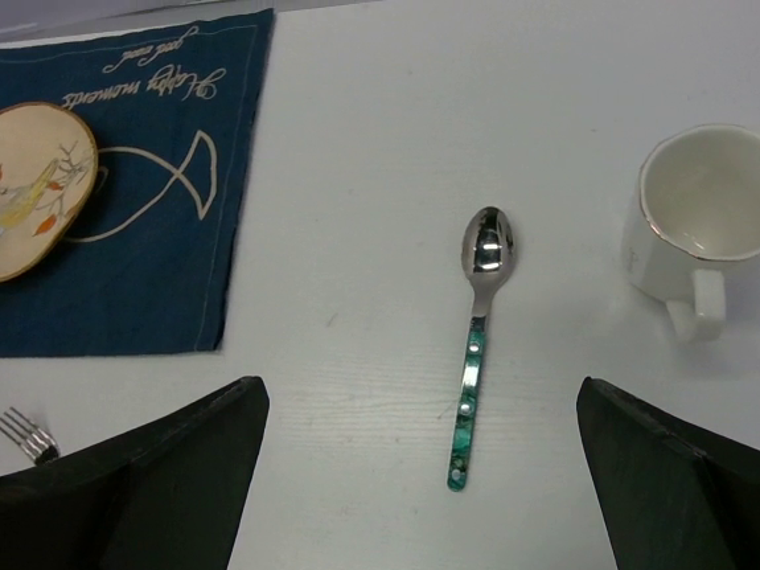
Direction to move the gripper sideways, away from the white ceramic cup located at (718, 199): left.
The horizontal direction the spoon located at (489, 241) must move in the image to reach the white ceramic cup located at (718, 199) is right.
